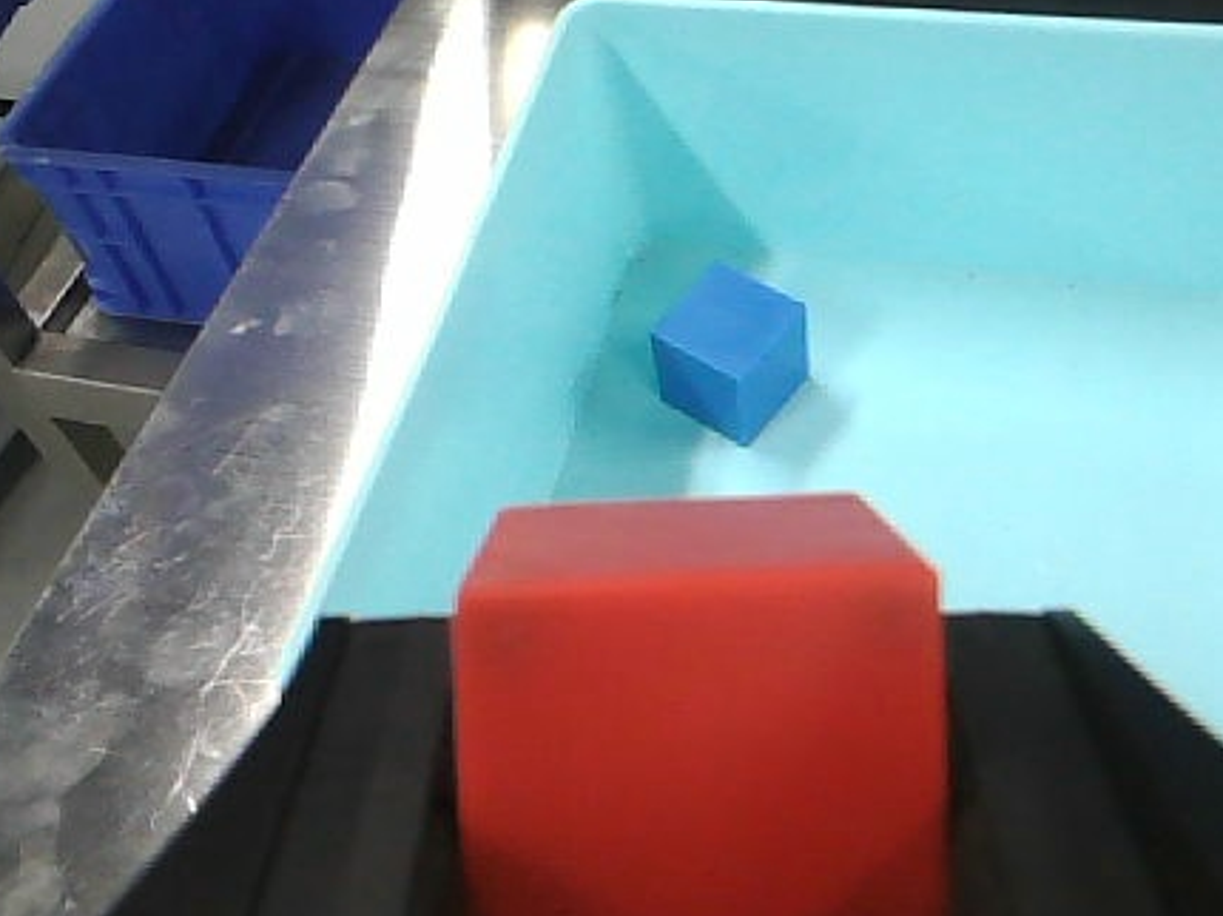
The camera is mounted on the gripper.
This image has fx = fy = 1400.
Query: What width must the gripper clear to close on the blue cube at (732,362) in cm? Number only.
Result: 4.7
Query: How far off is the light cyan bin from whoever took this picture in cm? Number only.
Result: 43.5
